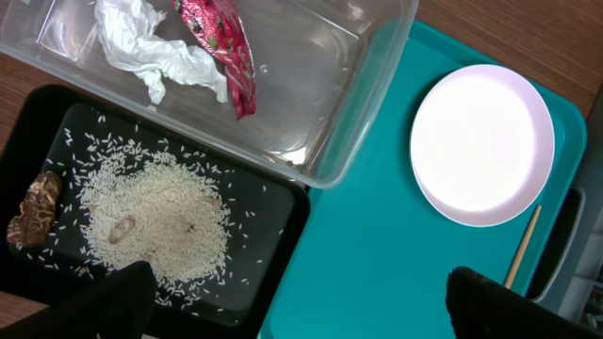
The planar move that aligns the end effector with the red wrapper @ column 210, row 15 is 0.086 m left and 0.077 m up.
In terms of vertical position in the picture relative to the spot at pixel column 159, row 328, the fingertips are further up.
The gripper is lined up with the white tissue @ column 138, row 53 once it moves 0.143 m left and 0.048 m up.
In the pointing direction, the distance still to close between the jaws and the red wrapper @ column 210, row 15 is 0.245 m.
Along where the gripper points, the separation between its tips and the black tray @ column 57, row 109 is 0.216 m.
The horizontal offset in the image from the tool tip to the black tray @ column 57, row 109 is 0.237 m left.
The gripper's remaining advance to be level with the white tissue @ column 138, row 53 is 0.211 m.
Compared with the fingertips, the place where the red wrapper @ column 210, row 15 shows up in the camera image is higher.
